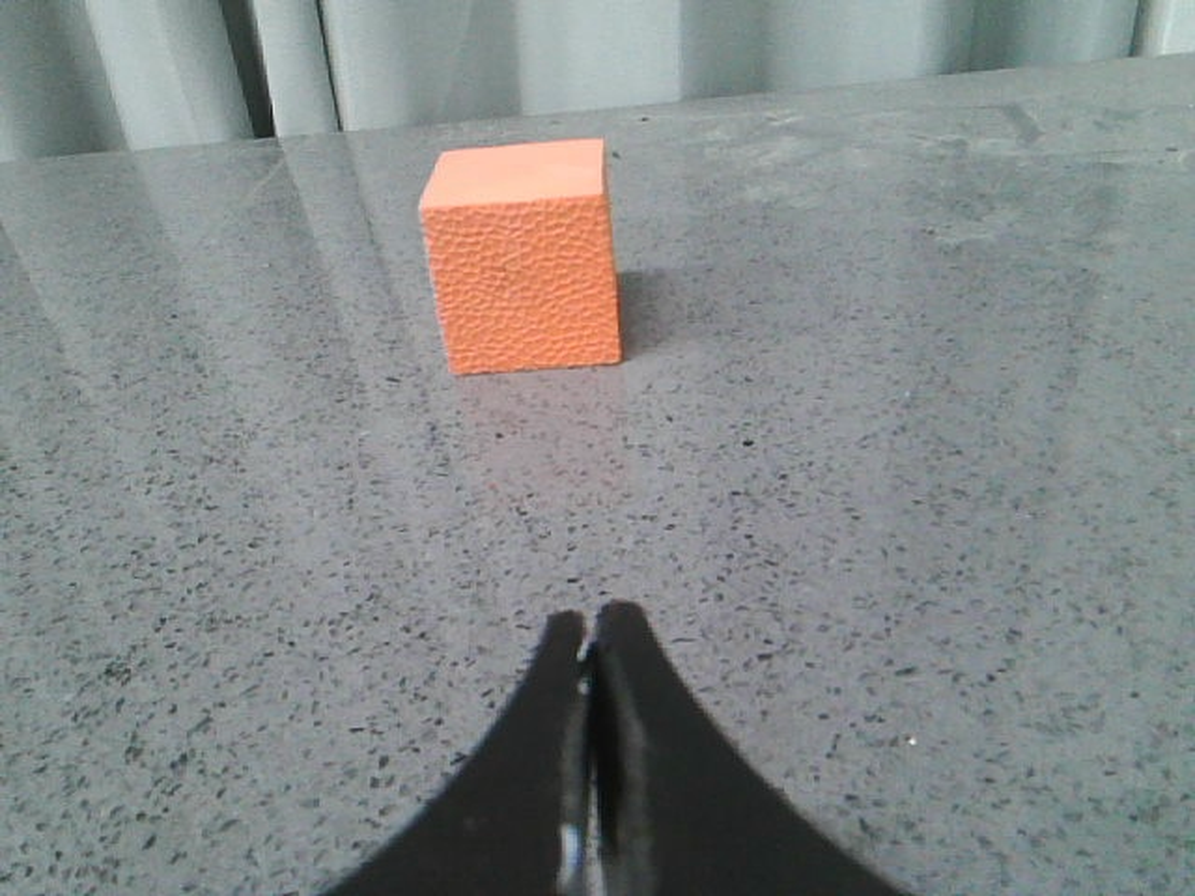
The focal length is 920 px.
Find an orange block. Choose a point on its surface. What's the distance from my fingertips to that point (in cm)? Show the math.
Where the fingertips would meet: pixel (614, 678), depth: about 11.7 cm
Orange block: pixel (523, 258), depth: about 29.2 cm
Forward = object depth - fingertip depth = 29.2 - 11.7 = 17.5 cm
Right of the fingertips: about -2.4 cm
Down from the fingertips: about -8.5 cm
Total distance = sqrt(forward^2 + right^2 + down^2) = sqrt(17.5^2 + (-2.4)^2 + (-8.5)^2) = 19.6 cm
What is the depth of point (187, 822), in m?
0.175
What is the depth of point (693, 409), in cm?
28.4
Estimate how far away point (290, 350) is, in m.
0.344
